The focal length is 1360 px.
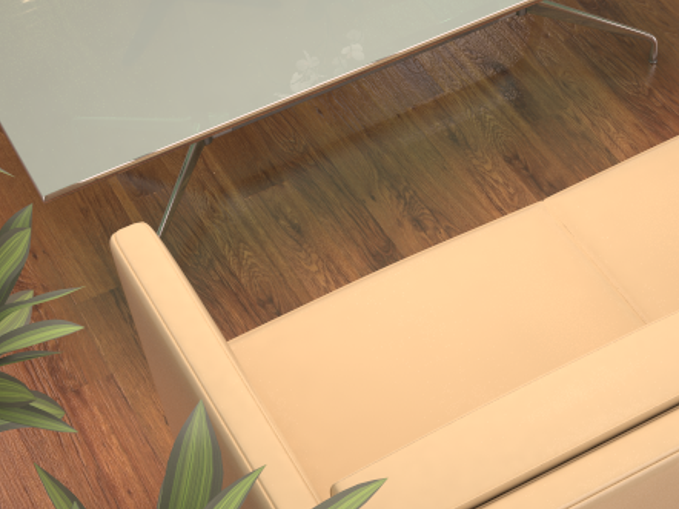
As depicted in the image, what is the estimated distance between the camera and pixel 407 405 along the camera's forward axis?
2.52m

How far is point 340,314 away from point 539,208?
50cm

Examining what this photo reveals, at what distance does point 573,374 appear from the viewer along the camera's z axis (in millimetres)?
2023

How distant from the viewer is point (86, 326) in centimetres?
326

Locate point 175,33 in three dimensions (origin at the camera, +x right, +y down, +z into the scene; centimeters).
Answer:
(-35, -47, 305)

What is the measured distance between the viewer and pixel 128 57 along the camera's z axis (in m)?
3.01

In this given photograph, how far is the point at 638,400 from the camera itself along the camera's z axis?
1999 millimetres

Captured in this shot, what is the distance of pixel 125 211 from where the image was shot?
350 centimetres

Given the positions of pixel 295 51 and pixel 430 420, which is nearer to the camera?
pixel 430 420

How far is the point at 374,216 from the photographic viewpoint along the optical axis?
3.43 m

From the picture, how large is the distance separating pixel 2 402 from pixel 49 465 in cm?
138

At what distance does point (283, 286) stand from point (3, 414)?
159 centimetres

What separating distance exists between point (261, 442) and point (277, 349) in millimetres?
607

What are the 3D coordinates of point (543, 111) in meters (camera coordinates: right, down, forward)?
(0.54, -0.37, 3.62)

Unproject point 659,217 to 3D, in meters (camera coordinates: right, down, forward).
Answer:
(0.65, -0.08, 2.78)

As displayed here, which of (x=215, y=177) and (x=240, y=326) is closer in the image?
(x=240, y=326)

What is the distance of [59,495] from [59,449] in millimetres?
1845

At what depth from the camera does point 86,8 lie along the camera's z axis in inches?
123

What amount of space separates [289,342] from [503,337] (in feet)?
1.35

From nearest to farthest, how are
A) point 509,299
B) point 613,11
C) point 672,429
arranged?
point 672,429 < point 509,299 < point 613,11

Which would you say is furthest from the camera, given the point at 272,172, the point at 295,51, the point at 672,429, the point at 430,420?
the point at 272,172

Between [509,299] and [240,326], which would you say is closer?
[509,299]

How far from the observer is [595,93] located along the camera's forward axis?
3.66 meters
